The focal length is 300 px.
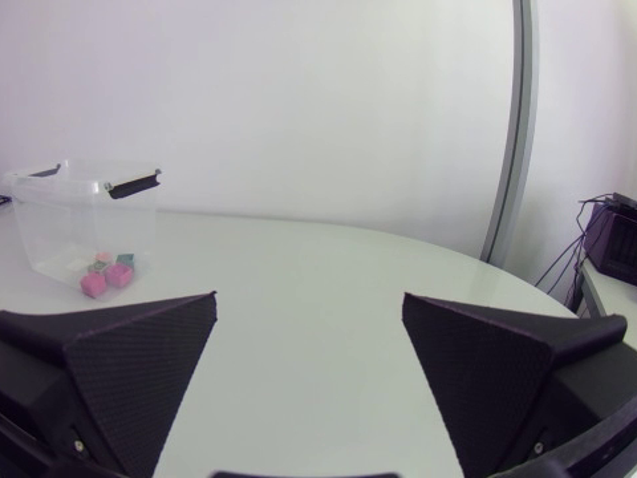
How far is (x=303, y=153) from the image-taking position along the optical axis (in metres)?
0.758

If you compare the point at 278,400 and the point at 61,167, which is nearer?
the point at 278,400

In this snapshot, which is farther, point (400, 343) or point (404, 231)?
point (404, 231)

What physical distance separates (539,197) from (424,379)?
0.968 m

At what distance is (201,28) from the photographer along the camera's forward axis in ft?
1.956

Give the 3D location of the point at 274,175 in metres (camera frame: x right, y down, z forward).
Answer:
(-0.116, -0.164, 0.770)

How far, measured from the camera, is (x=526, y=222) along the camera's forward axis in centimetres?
92.6

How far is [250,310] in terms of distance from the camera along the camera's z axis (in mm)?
403

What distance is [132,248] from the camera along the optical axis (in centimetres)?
39.0

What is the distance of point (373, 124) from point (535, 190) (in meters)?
0.675

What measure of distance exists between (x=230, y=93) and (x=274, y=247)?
410 mm

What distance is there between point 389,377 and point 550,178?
1048 millimetres

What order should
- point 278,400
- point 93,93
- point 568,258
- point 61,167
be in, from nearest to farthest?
point 278,400 < point 61,167 < point 93,93 < point 568,258

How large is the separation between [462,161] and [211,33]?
2.602ft

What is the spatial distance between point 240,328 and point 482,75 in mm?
920

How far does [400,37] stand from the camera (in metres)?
0.662

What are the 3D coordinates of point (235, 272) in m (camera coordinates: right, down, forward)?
(-0.140, 0.058, 0.495)

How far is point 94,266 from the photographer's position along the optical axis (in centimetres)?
32.5

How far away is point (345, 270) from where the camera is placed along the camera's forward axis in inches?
21.83

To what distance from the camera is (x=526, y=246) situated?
966 millimetres

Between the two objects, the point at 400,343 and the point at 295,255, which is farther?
the point at 295,255

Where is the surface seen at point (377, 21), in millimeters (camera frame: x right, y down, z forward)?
(161, -574, 641)

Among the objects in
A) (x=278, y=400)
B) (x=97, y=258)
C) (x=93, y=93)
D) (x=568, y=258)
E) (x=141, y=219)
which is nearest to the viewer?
(x=278, y=400)
